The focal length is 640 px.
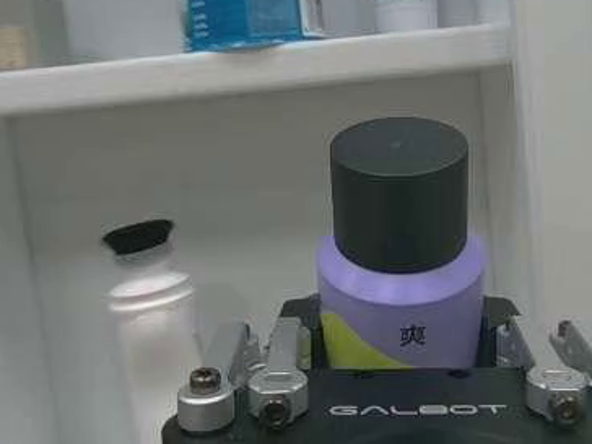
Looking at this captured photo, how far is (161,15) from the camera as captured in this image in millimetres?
326

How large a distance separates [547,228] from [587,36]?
0.075 meters

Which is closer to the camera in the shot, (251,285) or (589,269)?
(589,269)

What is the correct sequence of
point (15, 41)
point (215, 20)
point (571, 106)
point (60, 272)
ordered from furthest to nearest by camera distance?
point (60, 272) > point (15, 41) > point (215, 20) > point (571, 106)

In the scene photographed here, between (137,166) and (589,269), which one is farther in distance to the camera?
(137,166)

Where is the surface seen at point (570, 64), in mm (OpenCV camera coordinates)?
(104, -60, 229)

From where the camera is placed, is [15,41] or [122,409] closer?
[15,41]

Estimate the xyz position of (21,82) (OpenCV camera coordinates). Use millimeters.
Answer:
(-114, -59, 276)

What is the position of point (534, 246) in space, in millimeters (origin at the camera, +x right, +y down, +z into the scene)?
(93, 10, 241)

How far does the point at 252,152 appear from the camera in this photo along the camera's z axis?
33.6cm

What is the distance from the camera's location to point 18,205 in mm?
347

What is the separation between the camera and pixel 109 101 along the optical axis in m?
0.274

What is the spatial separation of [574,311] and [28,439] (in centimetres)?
27.3

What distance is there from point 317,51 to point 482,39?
0.069 metres

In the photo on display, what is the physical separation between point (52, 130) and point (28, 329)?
104 mm

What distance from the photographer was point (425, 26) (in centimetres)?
29.8

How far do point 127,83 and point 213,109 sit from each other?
0.244 ft

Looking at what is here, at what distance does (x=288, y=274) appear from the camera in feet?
1.135

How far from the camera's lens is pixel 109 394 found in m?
0.362

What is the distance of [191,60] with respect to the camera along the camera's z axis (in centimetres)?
26.8

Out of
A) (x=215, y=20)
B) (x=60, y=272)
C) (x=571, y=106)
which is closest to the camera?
(x=571, y=106)

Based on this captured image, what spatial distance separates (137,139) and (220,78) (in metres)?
0.093

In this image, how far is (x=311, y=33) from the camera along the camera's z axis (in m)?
0.269
